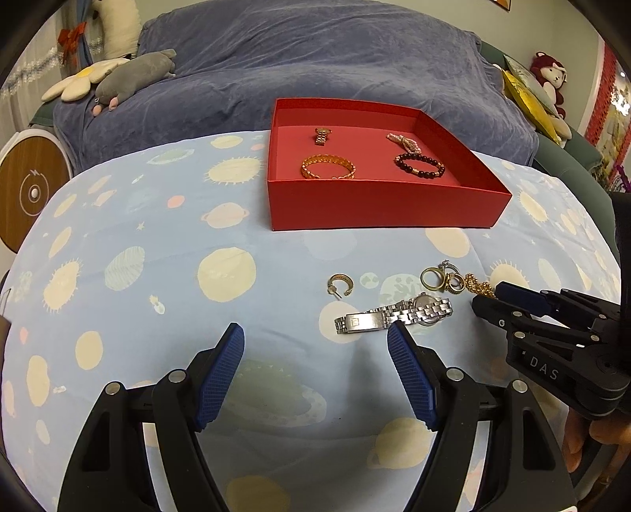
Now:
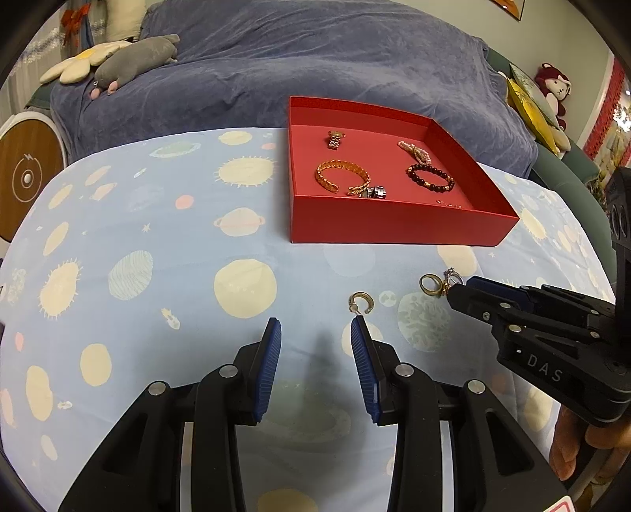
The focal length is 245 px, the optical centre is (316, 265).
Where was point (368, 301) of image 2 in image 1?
[347, 283]
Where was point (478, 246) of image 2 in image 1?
[471, 228]
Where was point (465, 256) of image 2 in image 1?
[456, 238]
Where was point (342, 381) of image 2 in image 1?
[317, 364]
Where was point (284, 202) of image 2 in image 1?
[267, 194]
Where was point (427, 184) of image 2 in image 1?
[415, 171]
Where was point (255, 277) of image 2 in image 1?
[235, 264]
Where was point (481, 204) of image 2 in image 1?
[472, 186]
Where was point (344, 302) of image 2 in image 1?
[323, 284]
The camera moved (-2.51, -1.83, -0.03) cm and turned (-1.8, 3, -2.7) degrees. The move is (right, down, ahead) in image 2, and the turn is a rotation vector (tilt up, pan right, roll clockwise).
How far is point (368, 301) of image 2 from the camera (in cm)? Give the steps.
In image 1: (347, 283)
Lens distortion: small
Without the rotation = (347, 283) rotated by (1.8, -3, 2.7) degrees = (333, 276)
Shift in x = 333 - 368 = -35 px
Pixels from centre = 333 - 316 = 17 px
Depth = (focal length * move right - pixels from centre * move ahead) / shift = (245 * (-2.51) - 17 * (-0.03)) / (-35) = (-614.95 - (-0.51)) / (-35) = -614.44 / (-35) = 17.6 cm
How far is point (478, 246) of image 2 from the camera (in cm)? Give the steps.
In image 1: (471, 228)
Lens distortion: too large to triangulate
Depth by eye ≈ 23.0 cm
